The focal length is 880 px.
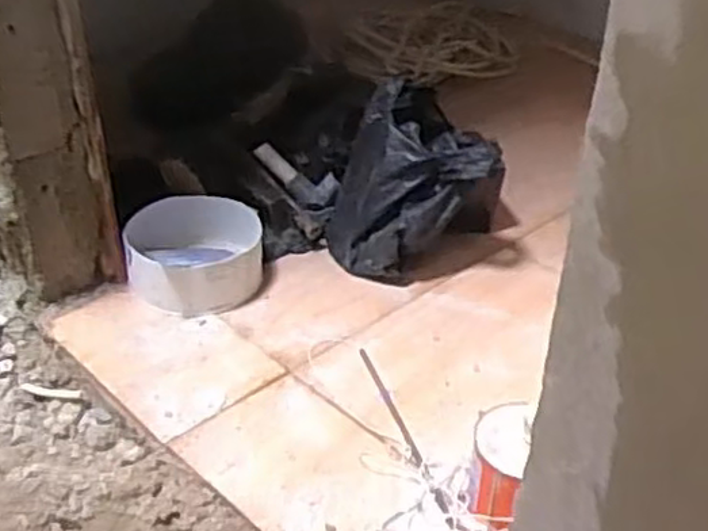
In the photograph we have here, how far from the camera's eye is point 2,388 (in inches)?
41.00

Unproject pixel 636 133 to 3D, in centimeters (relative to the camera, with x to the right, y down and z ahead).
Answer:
(11.4, -5.3, 36.5)

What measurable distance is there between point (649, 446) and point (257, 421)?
1.927 ft

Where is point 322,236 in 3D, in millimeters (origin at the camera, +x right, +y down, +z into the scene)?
(-46, -41, 1259)

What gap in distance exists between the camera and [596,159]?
385 millimetres

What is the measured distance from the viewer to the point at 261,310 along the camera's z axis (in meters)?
1.13

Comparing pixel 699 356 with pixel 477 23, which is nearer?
pixel 699 356

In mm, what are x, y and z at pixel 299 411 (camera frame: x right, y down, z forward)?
(-60, 160, 961)

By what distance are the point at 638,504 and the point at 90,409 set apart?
718mm

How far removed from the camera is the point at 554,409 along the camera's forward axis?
46.2 centimetres

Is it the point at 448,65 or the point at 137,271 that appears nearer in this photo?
the point at 137,271

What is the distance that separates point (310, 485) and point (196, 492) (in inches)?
4.56

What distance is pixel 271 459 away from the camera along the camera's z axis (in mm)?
896

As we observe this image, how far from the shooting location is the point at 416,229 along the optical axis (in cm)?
114.1

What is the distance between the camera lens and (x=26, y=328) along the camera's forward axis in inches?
44.50

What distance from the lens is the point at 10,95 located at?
39.03 inches

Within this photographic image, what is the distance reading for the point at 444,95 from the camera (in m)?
1.74

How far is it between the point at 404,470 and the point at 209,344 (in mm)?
306

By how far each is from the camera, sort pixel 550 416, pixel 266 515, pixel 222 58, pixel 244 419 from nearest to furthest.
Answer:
pixel 550 416
pixel 266 515
pixel 244 419
pixel 222 58

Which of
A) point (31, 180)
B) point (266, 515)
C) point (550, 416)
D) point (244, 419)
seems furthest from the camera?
point (31, 180)

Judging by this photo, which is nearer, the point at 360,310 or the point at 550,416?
the point at 550,416

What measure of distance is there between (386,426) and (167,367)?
0.27 metres

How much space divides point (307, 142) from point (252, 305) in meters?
0.29
